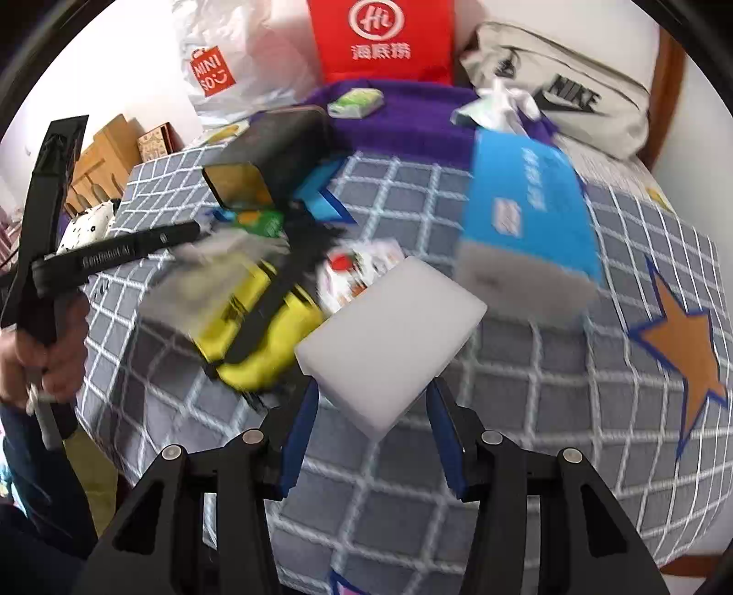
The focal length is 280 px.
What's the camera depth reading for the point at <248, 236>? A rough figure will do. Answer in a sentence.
Looking through the camera, the point at <248, 236> is about 199 millimeters away.
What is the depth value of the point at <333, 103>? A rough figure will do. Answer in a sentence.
In this image, the depth of the point at <333, 103> is roughly 350 millimeters.
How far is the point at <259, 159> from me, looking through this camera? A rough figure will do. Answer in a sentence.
Along the camera's viewing axis, the point at <259, 159> is 193 millimeters out.
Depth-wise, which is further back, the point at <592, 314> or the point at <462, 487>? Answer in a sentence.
As for the point at <592, 314> and the point at <462, 487>, the farther away is the point at <592, 314>.
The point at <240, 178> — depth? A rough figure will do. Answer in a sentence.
The depth at the point at <240, 178> is 207 millimeters.
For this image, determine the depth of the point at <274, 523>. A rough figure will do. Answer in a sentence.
The point at <274, 523> appears at a camera distance of 115 millimeters.
